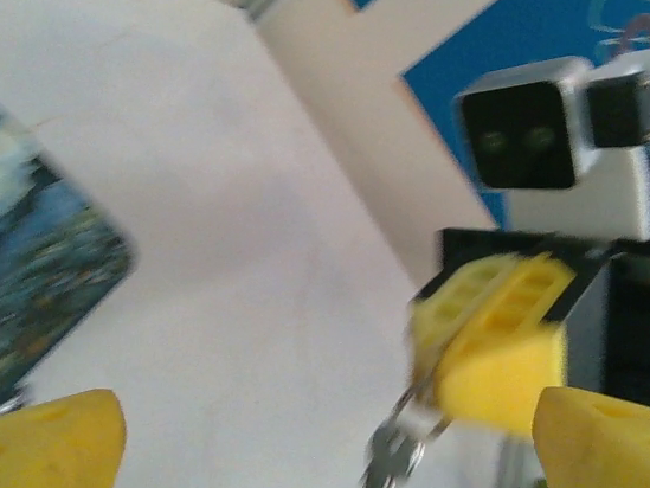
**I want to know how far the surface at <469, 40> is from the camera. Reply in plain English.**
The surface at <469, 40> is at a depth of 622 mm.

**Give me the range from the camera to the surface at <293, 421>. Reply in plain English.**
In this image, the depth of the surface at <293, 421> is roughly 342 mm.

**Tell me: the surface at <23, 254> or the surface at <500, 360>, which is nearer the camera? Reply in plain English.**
Between the surface at <23, 254> and the surface at <500, 360>, the one that comes first in depth is the surface at <500, 360>.

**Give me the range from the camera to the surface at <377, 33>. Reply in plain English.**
The camera sees the surface at <377, 33> at a depth of 670 mm.

